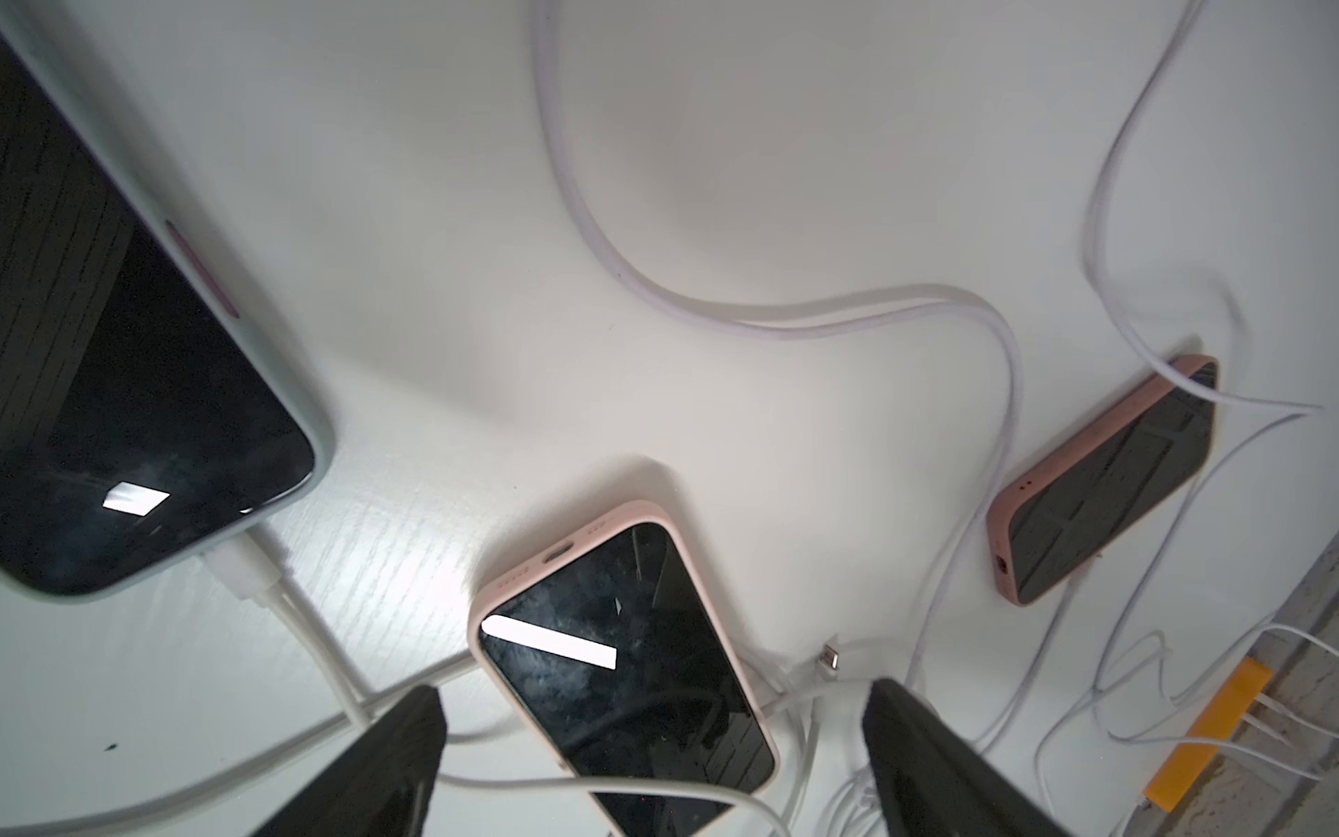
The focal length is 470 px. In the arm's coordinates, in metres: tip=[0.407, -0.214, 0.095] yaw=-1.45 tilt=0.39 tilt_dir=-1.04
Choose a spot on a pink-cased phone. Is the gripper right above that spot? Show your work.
Pink-cased phone: at (634, 513)
Going straight down, the gripper lands at: (579, 509)
Offset right in the picture ≈ 0.017 m
Offset up in the picture ≈ 0.000 m
Picture right, in the arm's axes = (cos(yaw), sin(yaw)) = (cos(-1.45), sin(-1.45)) = (0.121, -0.993)
Picture up, in the arm's axes = (-sin(yaw), cos(yaw)) = (0.993, 0.121)
Move = offset right × picture right + offset up × picture up = 0.017 × (0.121, -0.993) + 0.000 × (0.993, 0.121) = (0.002, -0.017) m
Target = tip + move = (0.407, -0.214) + (0.002, -0.017) = (0.409, -0.231) m
Length of the move = √(0.002² + (-0.017)²) = 0.017 m
Lined up (within 0.02 m)? 0.017 < 0.02, so yes
